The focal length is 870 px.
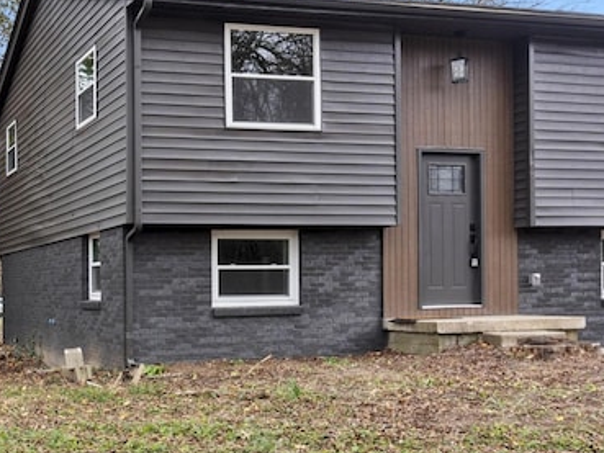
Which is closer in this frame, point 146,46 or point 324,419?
point 324,419

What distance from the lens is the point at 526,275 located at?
41.7ft

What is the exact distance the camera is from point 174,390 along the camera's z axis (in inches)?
356

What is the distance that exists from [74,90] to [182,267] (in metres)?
3.85

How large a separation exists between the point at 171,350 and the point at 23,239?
7.07 metres

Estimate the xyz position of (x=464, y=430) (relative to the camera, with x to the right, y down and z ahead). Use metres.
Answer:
(1.23, 1.56, 6.77)

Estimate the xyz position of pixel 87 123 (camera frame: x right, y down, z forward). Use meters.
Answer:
(-3.04, -1.46, 12.06)

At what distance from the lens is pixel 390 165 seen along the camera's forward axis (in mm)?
11602

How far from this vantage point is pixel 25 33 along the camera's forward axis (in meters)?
16.0

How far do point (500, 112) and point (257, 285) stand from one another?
4.41 m

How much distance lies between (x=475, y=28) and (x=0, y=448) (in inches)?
339

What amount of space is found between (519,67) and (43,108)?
26.0 ft

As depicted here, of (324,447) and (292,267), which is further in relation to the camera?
(292,267)

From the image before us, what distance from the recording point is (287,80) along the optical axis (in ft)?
36.9

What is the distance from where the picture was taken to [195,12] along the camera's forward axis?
35.0ft

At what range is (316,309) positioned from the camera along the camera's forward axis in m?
11.5

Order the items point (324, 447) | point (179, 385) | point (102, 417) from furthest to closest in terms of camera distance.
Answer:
point (179, 385) > point (102, 417) > point (324, 447)

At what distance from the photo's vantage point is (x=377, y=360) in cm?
1093

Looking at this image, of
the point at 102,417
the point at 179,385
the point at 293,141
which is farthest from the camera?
the point at 293,141

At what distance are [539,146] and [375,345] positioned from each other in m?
3.63

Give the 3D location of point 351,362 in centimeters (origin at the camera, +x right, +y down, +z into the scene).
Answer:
(60, 169, 1089)

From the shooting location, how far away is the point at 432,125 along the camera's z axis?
12379 mm

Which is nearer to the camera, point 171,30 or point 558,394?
point 558,394
